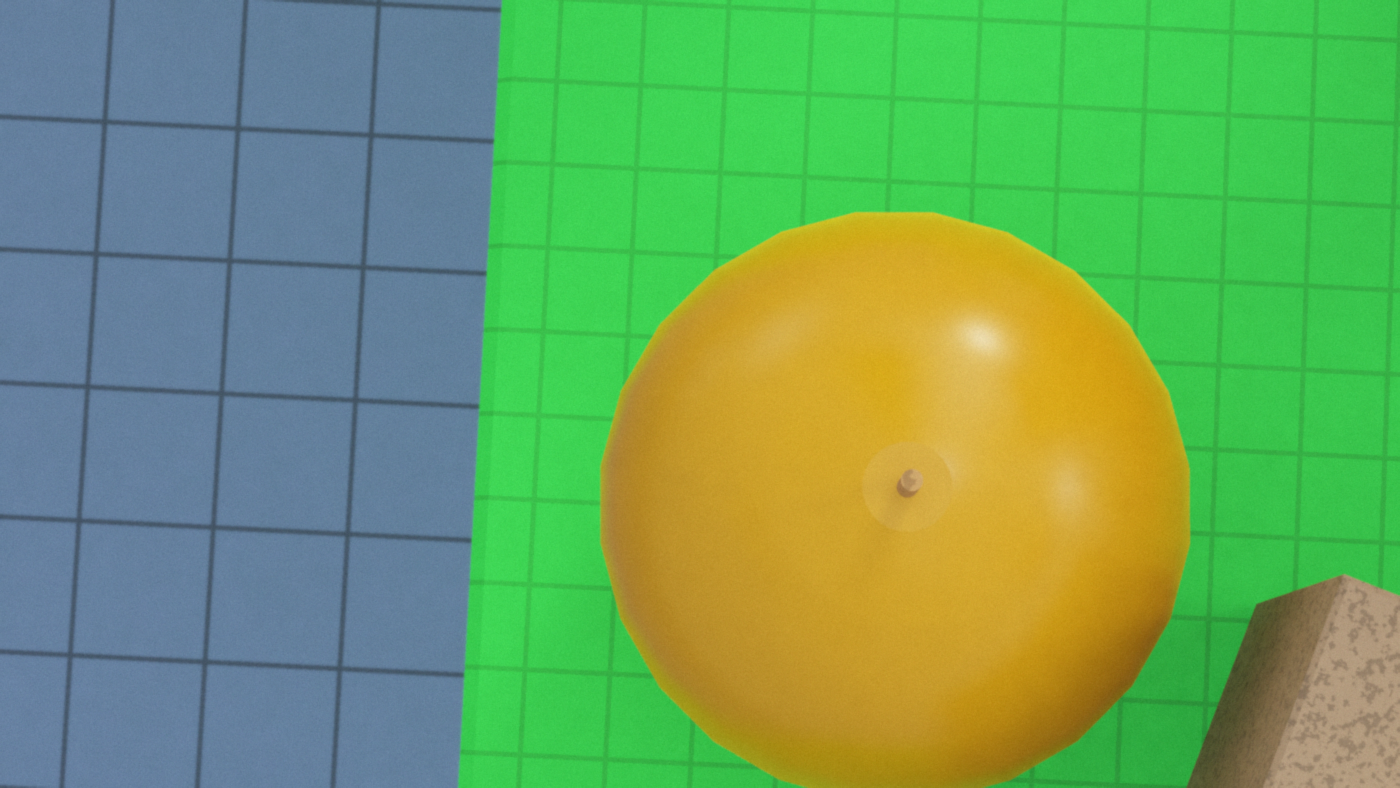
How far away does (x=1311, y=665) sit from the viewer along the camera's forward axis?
47.0cm

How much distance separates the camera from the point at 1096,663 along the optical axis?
1.611 ft

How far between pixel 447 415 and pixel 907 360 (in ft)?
2.595

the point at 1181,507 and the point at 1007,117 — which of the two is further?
the point at 1007,117

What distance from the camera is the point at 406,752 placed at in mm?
1257

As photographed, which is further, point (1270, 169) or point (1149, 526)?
point (1270, 169)

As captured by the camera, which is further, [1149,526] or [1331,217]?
[1331,217]

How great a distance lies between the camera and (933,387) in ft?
1.580

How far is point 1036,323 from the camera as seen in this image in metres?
0.489

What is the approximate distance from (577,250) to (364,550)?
72.2 centimetres

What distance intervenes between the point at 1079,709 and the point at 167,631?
2.602 feet

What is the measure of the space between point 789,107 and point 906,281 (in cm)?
6.8

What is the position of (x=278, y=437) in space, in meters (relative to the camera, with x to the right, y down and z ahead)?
(-0.128, 0.013, 1.266)

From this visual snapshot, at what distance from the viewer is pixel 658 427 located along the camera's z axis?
49.3 centimetres

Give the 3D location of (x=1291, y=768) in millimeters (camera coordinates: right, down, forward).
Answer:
(67, 42, 468)

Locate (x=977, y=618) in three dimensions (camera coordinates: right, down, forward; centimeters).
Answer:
(3.2, 2.6, 48.1)

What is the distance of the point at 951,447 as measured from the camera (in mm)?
480

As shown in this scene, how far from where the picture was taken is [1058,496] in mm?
482

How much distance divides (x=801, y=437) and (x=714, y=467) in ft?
0.037

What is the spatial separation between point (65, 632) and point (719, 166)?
29.27 inches

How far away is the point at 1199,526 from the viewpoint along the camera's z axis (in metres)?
0.546
